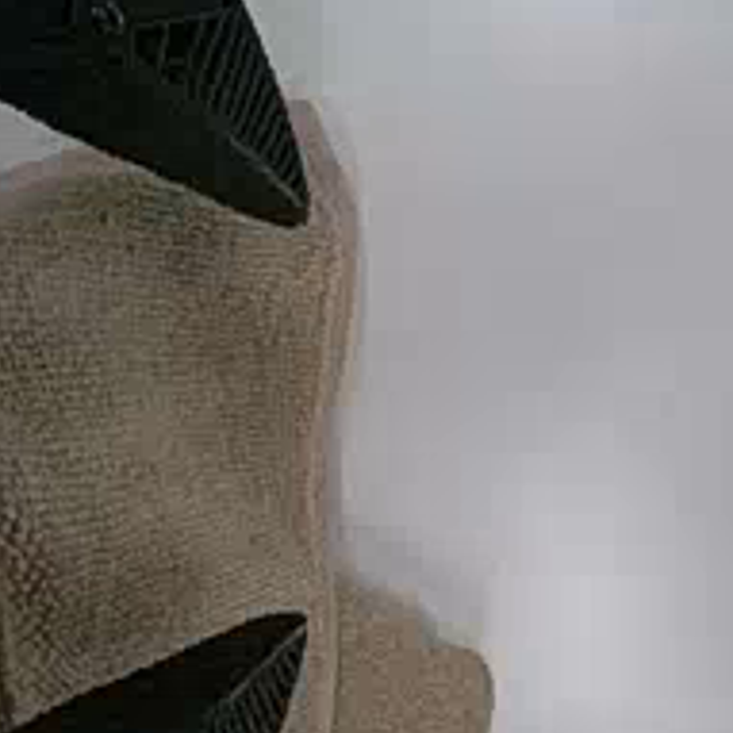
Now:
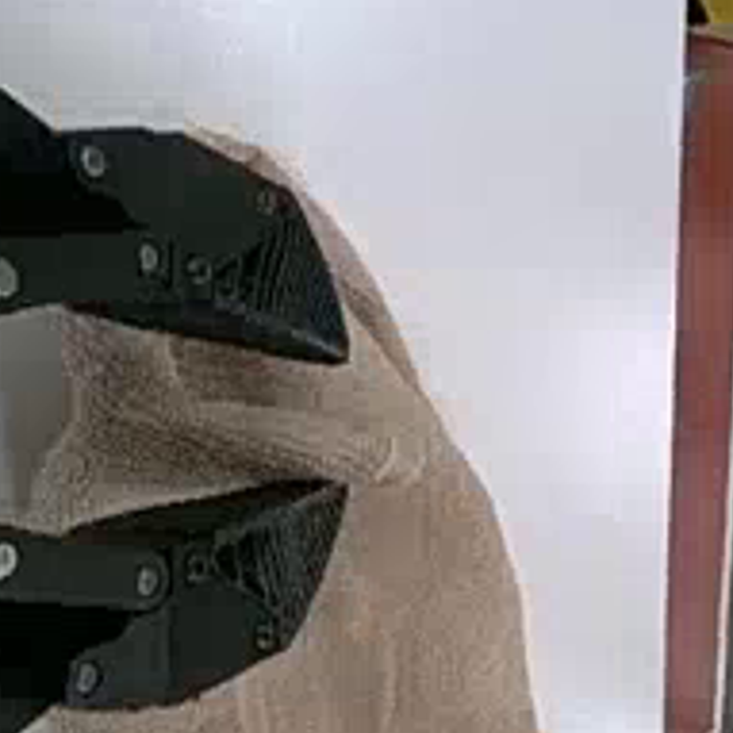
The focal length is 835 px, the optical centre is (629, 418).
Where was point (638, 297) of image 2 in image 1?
out of view
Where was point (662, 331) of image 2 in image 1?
out of view
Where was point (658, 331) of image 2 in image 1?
out of view
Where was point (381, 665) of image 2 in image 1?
out of view
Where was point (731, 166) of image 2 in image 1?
out of view
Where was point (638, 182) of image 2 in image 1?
out of view
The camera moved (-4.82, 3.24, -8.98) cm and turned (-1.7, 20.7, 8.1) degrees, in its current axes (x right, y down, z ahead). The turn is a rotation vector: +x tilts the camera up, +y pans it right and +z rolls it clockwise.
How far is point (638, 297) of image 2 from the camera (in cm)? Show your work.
Same point in image 1: out of view, so can't triangulate
Estimated depth ≈ 52.5 cm
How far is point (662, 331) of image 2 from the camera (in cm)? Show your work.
Same point in image 1: out of view, so can't triangulate
Estimated depth ≈ 56.6 cm
